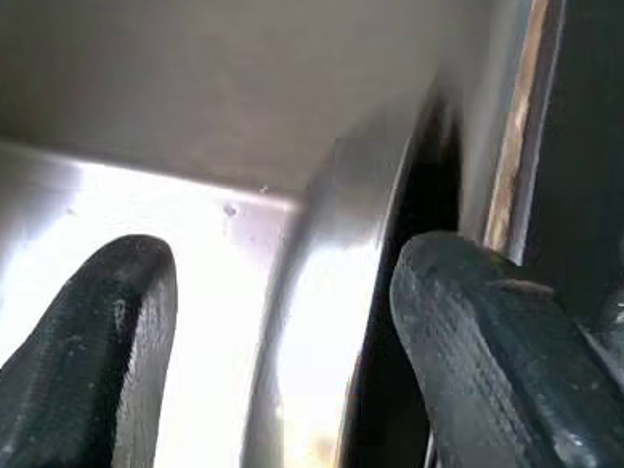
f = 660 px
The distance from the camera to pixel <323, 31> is 0.25 meters.
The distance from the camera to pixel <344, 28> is 0.25 meters.
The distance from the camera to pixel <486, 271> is 0.08 meters.
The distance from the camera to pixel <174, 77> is 0.31 meters.
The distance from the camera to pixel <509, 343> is 0.07 meters.
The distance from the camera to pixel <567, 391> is 0.06 meters.
